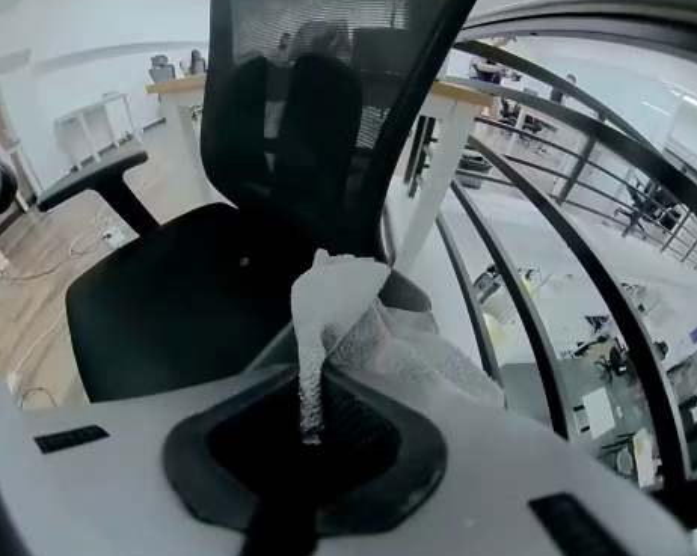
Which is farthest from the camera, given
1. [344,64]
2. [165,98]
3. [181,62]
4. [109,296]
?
[181,62]

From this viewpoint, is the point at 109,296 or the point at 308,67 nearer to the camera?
the point at 308,67

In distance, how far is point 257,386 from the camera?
0.080m

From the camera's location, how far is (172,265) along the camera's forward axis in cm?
36.0

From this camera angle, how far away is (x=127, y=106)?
5.144 feet

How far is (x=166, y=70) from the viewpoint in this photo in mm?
1950

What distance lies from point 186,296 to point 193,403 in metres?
0.353

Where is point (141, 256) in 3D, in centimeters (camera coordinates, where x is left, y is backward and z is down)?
(42.2, -35.3, -3.4)

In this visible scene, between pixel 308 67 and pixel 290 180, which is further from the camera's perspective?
pixel 290 180

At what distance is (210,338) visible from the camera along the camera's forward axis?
0.301 meters

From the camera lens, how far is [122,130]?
6.257ft

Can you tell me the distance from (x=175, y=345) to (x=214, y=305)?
0.294 feet

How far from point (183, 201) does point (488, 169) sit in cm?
213.4

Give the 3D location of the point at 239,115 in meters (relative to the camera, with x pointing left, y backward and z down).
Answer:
(0.190, -0.316, -0.291)

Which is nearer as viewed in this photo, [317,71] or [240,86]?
[317,71]

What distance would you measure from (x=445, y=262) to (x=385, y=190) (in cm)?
75.6

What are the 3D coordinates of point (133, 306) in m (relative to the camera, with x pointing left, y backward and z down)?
(0.366, -0.292, 0.060)

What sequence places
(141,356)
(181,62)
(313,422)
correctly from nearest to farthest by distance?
(313,422) < (141,356) < (181,62)

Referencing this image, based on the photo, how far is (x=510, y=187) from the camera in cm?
150.1

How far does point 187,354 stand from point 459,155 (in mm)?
666

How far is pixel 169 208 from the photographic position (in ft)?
3.811

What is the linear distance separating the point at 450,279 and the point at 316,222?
2.242ft

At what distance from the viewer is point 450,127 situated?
16.59 inches
